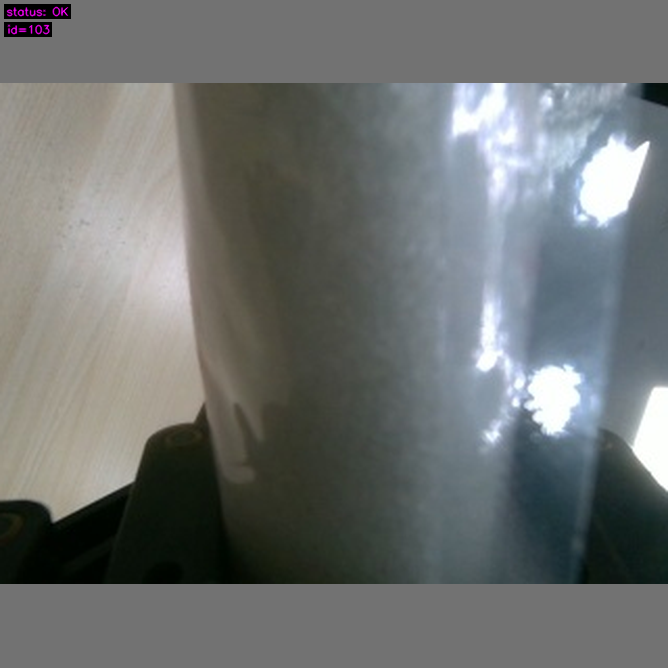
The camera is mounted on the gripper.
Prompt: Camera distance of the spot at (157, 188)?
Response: approx. 10.2 inches

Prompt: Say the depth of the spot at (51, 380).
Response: approx. 8.8 inches

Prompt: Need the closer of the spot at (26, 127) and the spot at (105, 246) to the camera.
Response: the spot at (26, 127)

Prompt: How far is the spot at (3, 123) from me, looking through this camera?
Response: approx. 6.0 inches

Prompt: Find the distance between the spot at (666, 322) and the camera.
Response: approx. 65.1 inches

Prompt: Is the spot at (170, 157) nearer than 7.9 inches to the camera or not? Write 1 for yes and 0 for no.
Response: 0

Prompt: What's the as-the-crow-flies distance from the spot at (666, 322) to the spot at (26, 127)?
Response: approx. 77.8 inches

